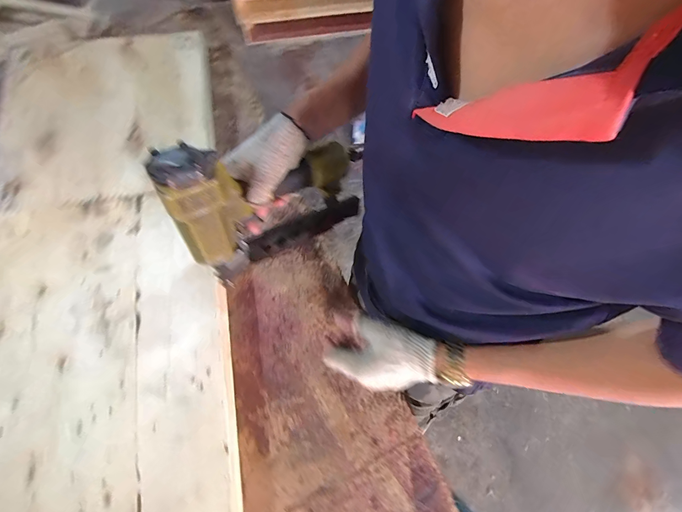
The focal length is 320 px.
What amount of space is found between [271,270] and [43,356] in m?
0.396

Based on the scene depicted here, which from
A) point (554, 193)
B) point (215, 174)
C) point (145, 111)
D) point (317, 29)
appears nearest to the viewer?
point (554, 193)

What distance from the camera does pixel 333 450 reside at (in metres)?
0.558

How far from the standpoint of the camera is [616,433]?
3.947ft

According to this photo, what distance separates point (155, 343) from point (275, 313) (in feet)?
0.683

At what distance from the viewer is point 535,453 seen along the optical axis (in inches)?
47.41

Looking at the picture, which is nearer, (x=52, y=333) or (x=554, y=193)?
(x=554, y=193)

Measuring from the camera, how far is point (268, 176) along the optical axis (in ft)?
1.301

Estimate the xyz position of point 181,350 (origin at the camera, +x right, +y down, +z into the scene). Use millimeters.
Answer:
(-274, 162, 546)

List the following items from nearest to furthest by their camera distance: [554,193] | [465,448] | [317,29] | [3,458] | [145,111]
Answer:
1. [554,193]
2. [3,458]
3. [145,111]
4. [465,448]
5. [317,29]

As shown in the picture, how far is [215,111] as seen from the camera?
0.723m

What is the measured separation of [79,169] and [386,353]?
2.174ft

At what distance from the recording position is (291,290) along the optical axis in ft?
2.092

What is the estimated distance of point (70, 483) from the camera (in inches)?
18.51

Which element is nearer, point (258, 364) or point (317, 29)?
point (258, 364)

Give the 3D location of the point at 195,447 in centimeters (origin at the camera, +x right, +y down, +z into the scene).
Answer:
(-23.2, 30.8, 50.8)

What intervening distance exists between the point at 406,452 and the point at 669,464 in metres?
1.312

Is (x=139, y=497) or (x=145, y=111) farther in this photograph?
(x=145, y=111)

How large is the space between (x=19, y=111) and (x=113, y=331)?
1.554 ft

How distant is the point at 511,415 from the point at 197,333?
48.73 inches

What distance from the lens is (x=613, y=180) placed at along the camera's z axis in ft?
0.523

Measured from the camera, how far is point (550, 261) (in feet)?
0.692

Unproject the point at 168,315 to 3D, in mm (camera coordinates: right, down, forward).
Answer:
(-303, 105, 563)
